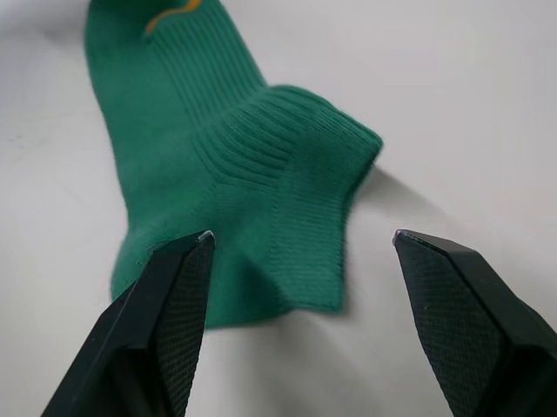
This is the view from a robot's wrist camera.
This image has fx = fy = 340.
Depth estimate for the point at (156,24), please. [millimeters] No need to be exact. Don't use digits.
Answer: one hundred seventy-seven millimetres
How far does the point at (326,330) sit from the point at (363,175) in millimeters? No need to be exact. Don't use digits.
Answer: fifty-five millimetres
Depth of the point at (197,161) from the viewer in millimeters? No need to be exact. Don't use digits.
Answer: one hundred forty-two millimetres
How far is the point at (153,28) located from the point at (156,24) in millimeters? No need to be exact. Don't use digits.
Answer: two millimetres
distance camera the point at (363,175)
[millimeters] No need to be exact. Don't use digits.
Answer: one hundred twenty-one millimetres
Next: the point at (326,330) or the point at (153,28), which is closer to the camera?
Answer: the point at (326,330)
I'd like to know the distance between the point at (279,318) and the point at (433,277). [millimeters] No need to be exact. Don't use digits.
Answer: fifty-seven millimetres
How far back from the lens is the point at (433,277) in millimeters? No need to be exact. Don't use digits.
Answer: seventy-nine millimetres
